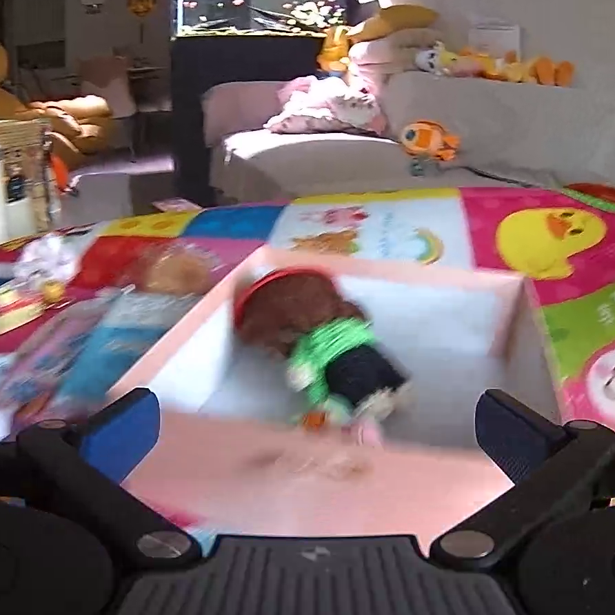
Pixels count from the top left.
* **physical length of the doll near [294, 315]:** 4.5 inches
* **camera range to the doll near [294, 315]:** 11.9 inches
